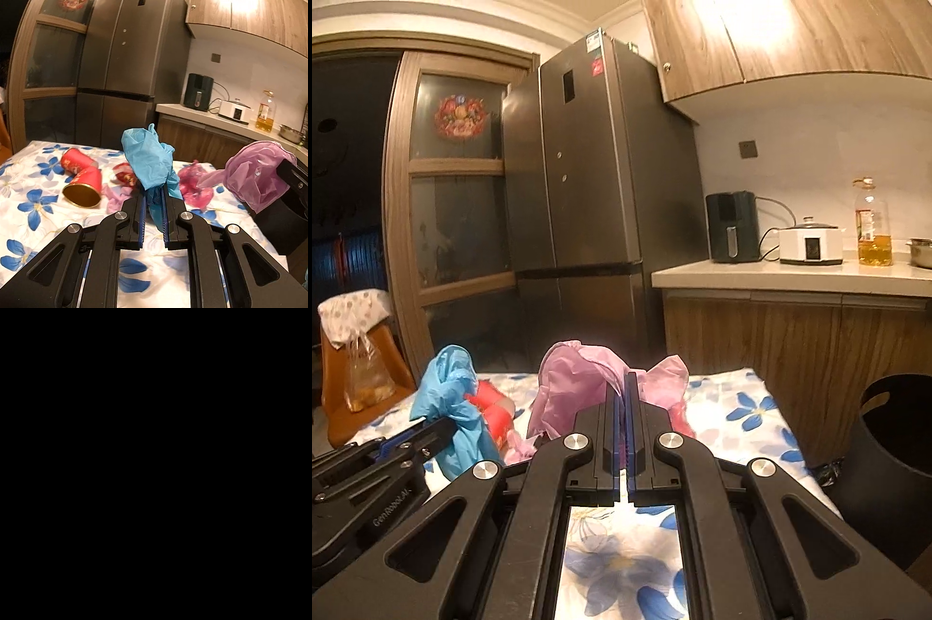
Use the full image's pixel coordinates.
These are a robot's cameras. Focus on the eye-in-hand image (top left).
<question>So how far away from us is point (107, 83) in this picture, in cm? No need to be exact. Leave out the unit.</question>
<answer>96</answer>
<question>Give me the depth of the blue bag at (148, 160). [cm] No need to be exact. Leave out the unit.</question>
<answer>11</answer>
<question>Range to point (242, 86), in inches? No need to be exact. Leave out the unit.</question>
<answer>46</answer>
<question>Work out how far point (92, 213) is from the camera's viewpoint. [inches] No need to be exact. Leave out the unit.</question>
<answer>11</answer>
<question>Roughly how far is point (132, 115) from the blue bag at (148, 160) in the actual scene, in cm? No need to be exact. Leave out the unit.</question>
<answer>89</answer>
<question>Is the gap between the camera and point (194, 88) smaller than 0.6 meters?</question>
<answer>No</answer>
